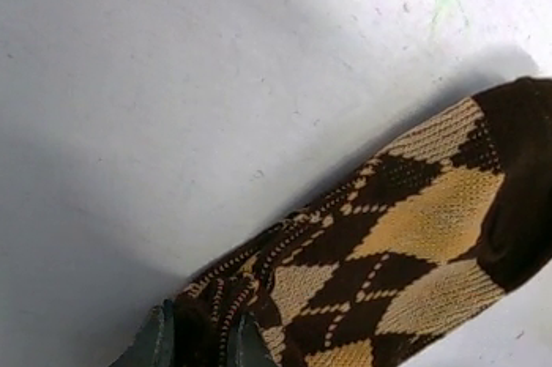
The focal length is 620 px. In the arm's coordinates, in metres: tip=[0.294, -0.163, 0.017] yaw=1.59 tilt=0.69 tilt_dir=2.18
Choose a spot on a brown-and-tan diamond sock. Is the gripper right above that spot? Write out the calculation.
Brown-and-tan diamond sock: at (466, 205)
Spot straight below the gripper: (209, 322)
Gap right in the picture ≈ 0.079 m
Gap up in the picture ≈ 0.013 m
Picture right, in the arm's axes = (cos(yaw), sin(yaw)) = (cos(1.59), sin(1.59)) = (-0.019, 1.000)
Picture up, in the arm's axes = (-sin(yaw), cos(yaw)) = (-1.000, -0.019)
Move = gap right · picture right + gap up · picture up = 0.079 · (-0.019, 1.000) + 0.013 · (-1.000, -0.019) = (-0.015, 0.079) m
New position = tip + move = (0.294, -0.163) + (-0.015, 0.079) = (0.279, -0.084) m
Length of the move = √((-0.015)² + 0.079²) = 0.080 m
Lined up (within 0.02 m)? 0.080 ≥ 0.02, so no
